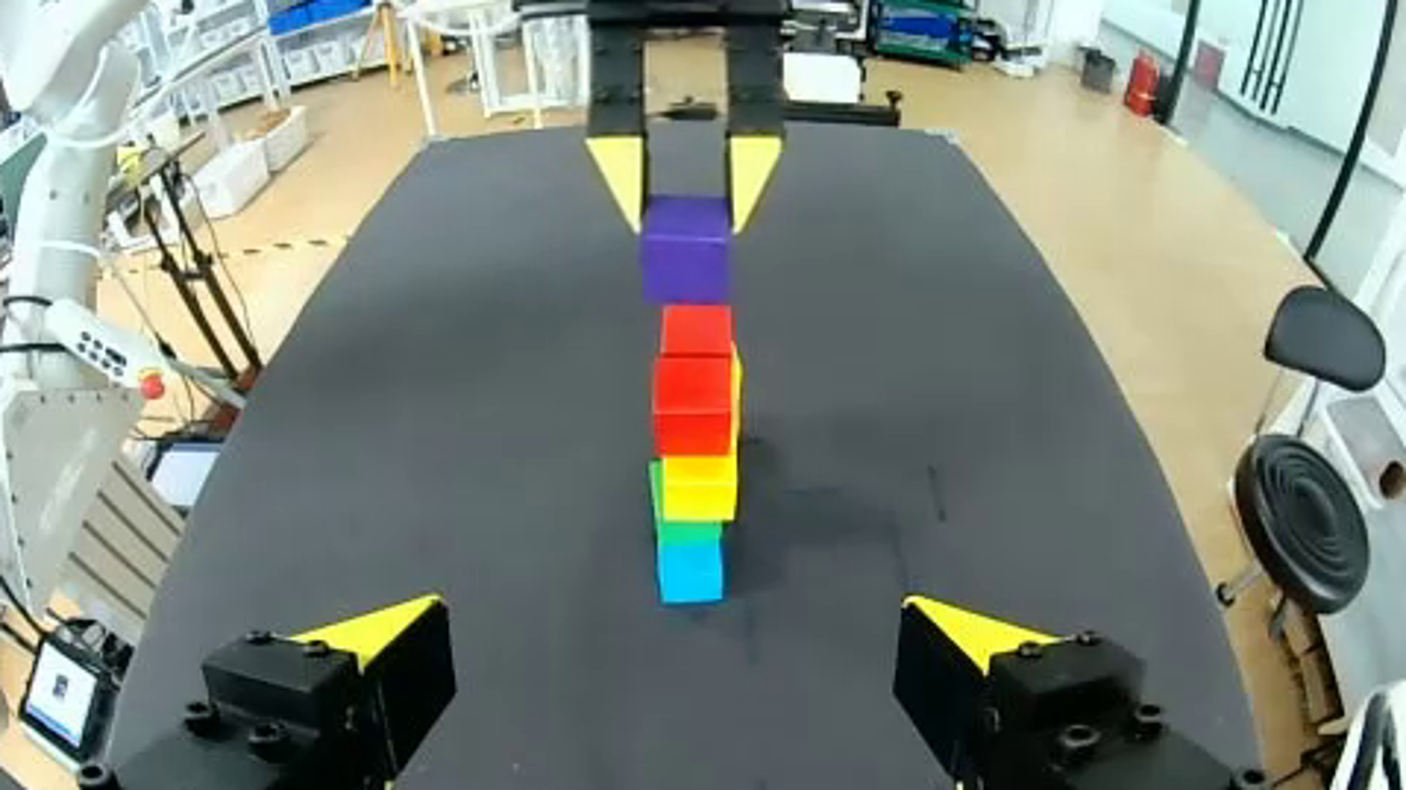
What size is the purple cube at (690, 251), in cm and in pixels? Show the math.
Actual span ≈ 3.0 cm
Edge pixels: (641, 251), (726, 251)
Span in the image = 726 - 641 = 85 px
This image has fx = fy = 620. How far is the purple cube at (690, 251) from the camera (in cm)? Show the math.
Depth = focal length × actual span / span in the image = 620 × 3.0 / 85 = 21.9 cm
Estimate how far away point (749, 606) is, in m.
0.30
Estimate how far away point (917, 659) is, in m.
0.09
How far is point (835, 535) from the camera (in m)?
0.33
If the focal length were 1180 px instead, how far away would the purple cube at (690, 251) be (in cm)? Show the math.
Depth = focal length × actual span / span in the image = 1180 × 3.0 / 85 = 41.6 cm
